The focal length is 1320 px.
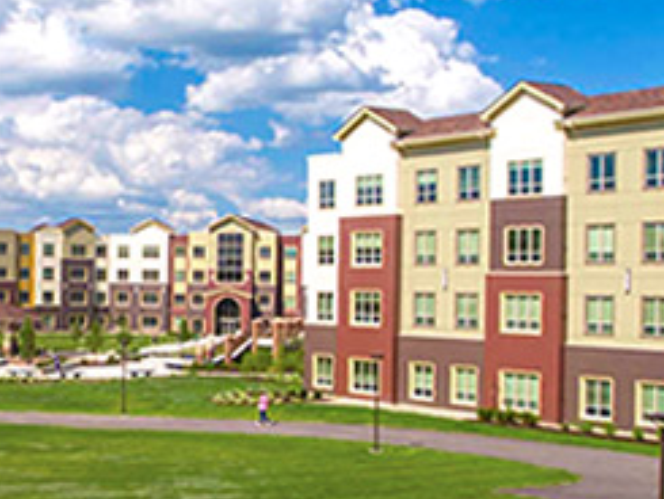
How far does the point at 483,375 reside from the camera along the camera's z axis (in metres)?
51.4

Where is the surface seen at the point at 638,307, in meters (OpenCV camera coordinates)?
(10.09, 1.98, 47.19)

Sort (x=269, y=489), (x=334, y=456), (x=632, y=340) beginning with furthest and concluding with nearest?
(x=632, y=340)
(x=334, y=456)
(x=269, y=489)

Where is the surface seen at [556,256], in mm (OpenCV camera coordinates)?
(7810, 254, 49324)

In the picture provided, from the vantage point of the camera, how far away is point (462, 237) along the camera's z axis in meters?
52.7

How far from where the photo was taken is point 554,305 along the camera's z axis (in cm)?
4922

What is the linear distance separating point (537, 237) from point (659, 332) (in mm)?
5676

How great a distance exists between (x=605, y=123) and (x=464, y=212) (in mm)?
6950

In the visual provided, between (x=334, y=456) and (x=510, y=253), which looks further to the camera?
(x=510, y=253)

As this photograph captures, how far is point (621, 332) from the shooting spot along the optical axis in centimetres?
4771

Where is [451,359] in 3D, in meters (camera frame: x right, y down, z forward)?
(4.45, 4.24, 52.57)

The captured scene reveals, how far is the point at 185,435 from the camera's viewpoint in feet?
144

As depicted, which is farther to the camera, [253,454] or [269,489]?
[253,454]

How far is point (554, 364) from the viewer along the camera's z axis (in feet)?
161

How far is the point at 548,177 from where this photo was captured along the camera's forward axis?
4960cm

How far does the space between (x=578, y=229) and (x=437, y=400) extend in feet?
29.2

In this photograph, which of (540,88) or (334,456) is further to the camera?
(540,88)

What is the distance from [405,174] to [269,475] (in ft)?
72.5

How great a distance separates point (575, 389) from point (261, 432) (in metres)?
11.5

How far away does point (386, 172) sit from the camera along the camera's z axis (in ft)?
181

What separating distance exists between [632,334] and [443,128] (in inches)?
446

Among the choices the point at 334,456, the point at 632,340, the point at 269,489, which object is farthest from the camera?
the point at 632,340

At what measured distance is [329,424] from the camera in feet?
158
